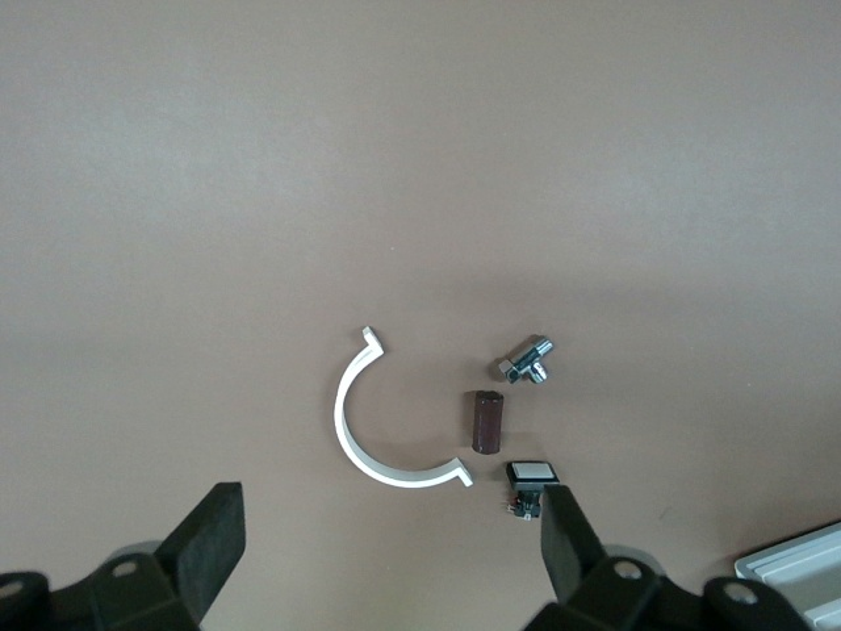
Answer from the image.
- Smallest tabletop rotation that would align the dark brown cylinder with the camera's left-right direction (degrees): 90
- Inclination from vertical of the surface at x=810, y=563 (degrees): 86
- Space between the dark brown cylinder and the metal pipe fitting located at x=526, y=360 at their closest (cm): 1.8
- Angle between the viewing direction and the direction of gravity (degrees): 12
